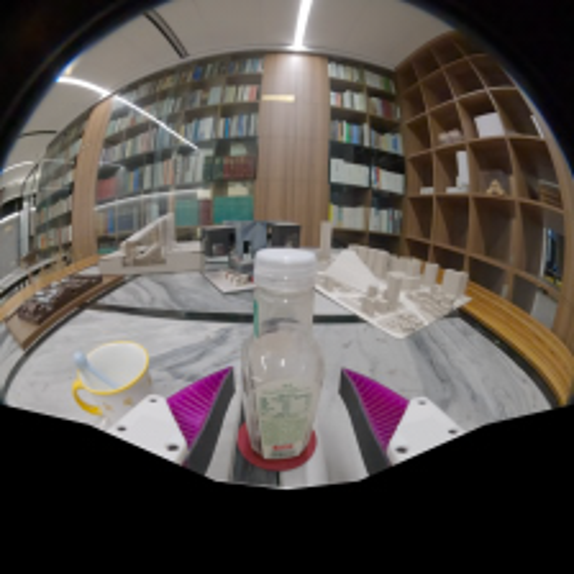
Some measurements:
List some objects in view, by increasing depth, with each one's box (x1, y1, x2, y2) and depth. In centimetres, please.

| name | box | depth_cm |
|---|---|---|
| clear plastic bottle | [241, 249, 325, 459] | 14.3 |
| red round coaster | [238, 423, 318, 472] | 17.4 |
| white yellow mug | [72, 341, 151, 428] | 21.0 |
| white architectural model | [318, 246, 469, 338] | 56.3 |
| white architectural model | [202, 269, 256, 295] | 75.5 |
| white architectural model | [100, 213, 205, 274] | 82.0 |
| wooden bookshelf | [328, 59, 423, 251] | 199.7 |

